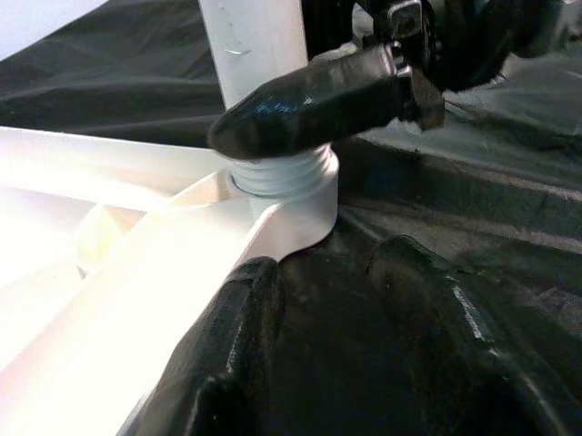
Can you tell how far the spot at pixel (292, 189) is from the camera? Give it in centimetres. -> Approx. 17.4 centimetres.
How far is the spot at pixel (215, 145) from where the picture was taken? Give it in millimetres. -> Approx. 148 millimetres.
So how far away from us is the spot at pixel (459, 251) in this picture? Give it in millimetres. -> Approx. 181 millimetres.
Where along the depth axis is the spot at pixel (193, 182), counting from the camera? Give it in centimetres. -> Approx. 20.9 centimetres.
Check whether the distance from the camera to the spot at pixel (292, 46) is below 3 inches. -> No.
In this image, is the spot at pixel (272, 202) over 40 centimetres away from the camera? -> No.
